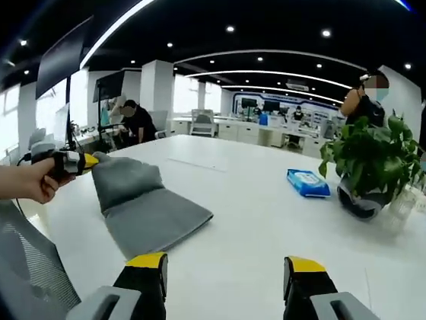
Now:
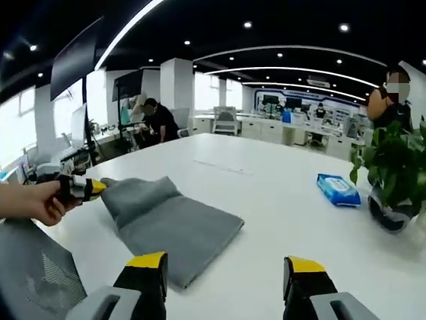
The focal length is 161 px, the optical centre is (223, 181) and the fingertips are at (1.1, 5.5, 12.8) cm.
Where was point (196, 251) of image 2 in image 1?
[166, 237]
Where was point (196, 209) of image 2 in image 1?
[175, 201]
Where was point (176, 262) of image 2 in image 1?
[151, 246]
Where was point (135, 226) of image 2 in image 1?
[119, 211]
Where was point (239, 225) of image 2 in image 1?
[207, 216]
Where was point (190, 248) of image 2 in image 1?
[164, 235]
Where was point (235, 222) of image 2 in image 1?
[204, 214]
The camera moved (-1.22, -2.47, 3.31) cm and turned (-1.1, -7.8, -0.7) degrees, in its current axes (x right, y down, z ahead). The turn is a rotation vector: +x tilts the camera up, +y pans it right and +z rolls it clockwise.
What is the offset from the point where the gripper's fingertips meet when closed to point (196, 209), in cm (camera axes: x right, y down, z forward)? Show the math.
Same point in image 1: (175, 201)
Lens distortion: small
Corrected for the turn = (175, 201) rotated by (1.1, 7.8, 0.7) degrees = (198, 197)
Shift in y = 197 - 209 = -12 px
Pixels from centre = 197 - 181 = 16 px
Depth = (focal length * move down - pixels from centre * move ahead) / shift = (161 * (-2.47) - 16 * 3.31) / (-12) = (-397.67 - 52.96) / (-12) = -450.63 / (-12) = 37.6 cm
Right of the camera = (x - centre x) * depth / focal length = (196 - 223) * 37.6 / 161 = -6.3 cm
Down from the camera = (y - centre y) * depth / focal length = (209 - 181) * 37.6 / 161 = 6.5 cm
Offset = (right, down, depth) - fingertips = (-6.3, 6.5, 37.6) - (1.1, 5.5, 12.8) = (-7.4, 1.0, 24.8) cm
Between the fingers? no
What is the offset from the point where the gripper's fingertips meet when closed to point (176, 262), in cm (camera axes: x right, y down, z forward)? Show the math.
Same point in image 1: (151, 246)
Lens distortion: too large to triangulate
Depth by eye ~ 23.6 cm
Right of the camera ~ -7.8 cm
Down from the camera ~ 13.5 cm
Offset = (right, down, depth) - fingertips = (-7.8, 13.5, 23.6) - (1.1, 5.5, 12.8) = (-8.9, 8.0, 10.8) cm
Between the fingers? no
